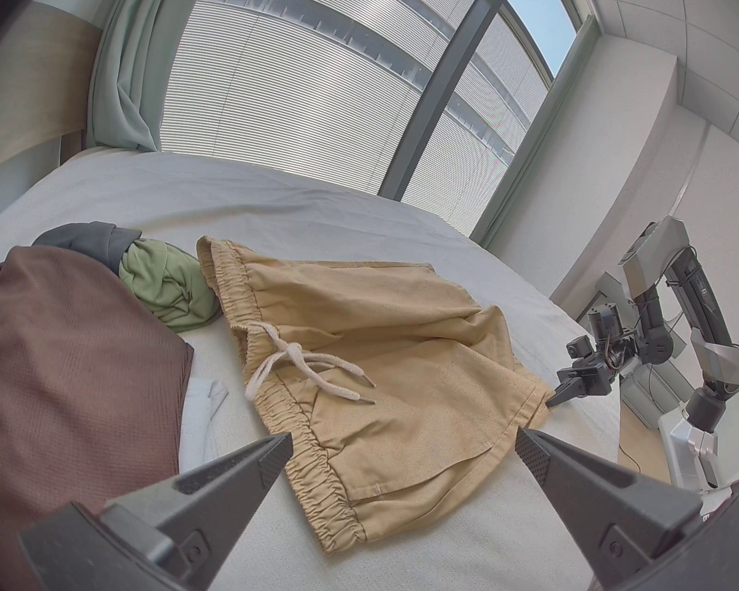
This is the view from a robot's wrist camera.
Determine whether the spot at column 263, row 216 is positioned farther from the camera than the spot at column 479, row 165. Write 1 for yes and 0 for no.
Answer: 0
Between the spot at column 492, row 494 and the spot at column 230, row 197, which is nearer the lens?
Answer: spot at column 492, row 494
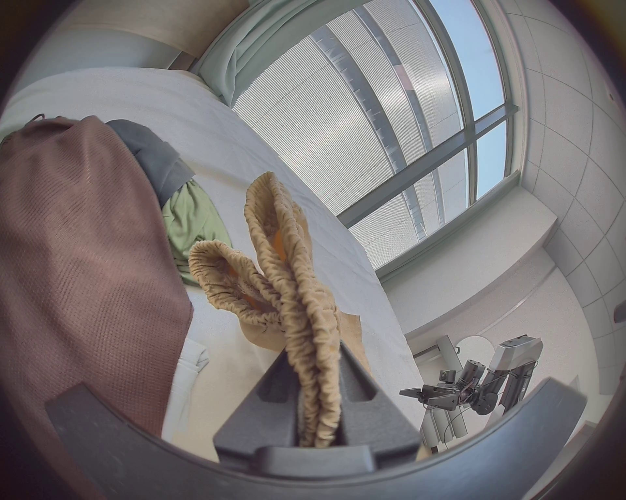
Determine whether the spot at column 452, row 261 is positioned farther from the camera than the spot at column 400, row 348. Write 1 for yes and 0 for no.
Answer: 1
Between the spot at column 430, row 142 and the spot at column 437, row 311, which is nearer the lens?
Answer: spot at column 430, row 142
